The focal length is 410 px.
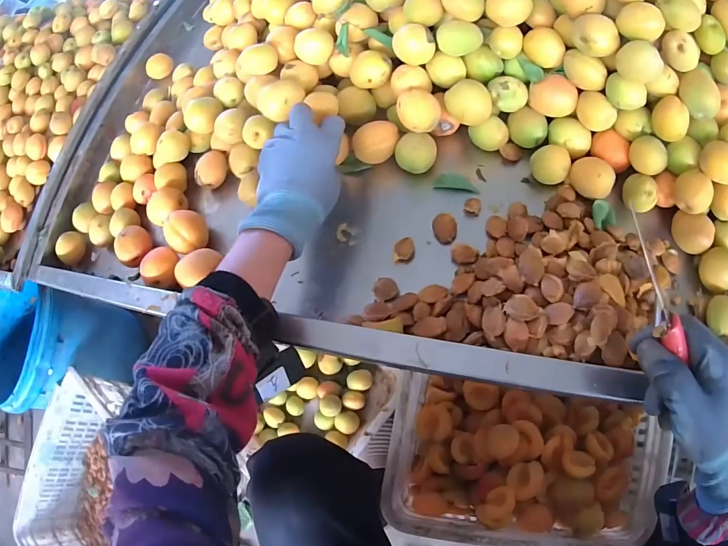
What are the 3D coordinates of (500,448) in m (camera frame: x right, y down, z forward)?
(0.172, 0.220, 0.467)

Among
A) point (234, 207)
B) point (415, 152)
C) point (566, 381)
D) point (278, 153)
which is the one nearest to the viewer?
point (566, 381)

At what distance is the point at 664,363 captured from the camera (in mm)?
205

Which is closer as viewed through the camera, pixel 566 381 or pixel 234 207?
pixel 566 381

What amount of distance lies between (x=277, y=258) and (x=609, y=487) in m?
0.491

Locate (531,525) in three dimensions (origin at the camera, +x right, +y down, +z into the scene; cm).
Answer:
(21.1, 31.8, 42.0)

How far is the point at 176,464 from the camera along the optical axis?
20.7 cm

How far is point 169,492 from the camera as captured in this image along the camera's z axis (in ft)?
0.609

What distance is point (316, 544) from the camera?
0.293 metres

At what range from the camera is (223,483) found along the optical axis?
0.803ft

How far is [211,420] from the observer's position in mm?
232

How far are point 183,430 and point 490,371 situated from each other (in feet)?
0.736

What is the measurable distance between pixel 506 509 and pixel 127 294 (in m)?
0.512

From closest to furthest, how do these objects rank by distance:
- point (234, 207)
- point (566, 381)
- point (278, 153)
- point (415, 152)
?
point (566, 381) → point (278, 153) → point (415, 152) → point (234, 207)

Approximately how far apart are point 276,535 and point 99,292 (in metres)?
0.342

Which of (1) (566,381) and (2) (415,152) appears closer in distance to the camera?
(1) (566,381)

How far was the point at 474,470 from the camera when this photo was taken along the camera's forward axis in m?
0.478

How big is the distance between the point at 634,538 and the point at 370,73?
2.131 feet

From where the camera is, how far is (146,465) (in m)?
0.194

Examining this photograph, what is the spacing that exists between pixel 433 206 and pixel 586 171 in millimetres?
168

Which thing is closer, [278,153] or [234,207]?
[278,153]

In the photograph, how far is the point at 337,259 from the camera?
1.678 ft

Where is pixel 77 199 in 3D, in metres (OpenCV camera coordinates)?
(-0.458, -0.127, 0.536)
